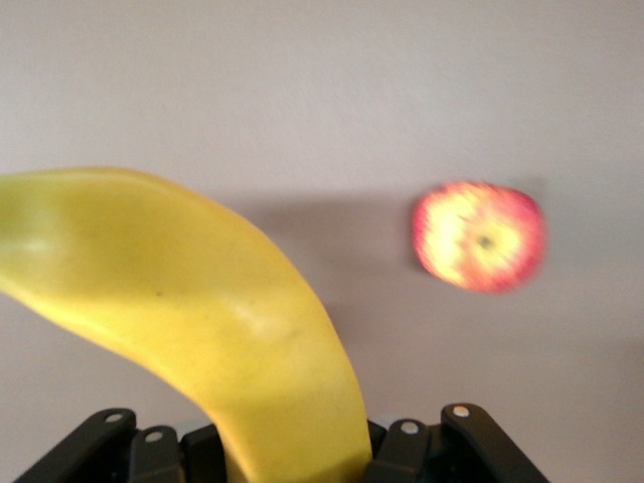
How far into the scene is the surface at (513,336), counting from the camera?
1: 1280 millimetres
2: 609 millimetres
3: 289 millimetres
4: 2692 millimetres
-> 3
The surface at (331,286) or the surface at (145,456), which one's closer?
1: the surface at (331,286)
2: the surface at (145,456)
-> 2
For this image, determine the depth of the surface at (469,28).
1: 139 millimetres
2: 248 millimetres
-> 2
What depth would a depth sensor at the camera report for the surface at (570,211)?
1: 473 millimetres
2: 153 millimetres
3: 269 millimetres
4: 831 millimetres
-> 3
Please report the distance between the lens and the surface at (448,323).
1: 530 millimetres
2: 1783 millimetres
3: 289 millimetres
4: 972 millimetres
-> 3
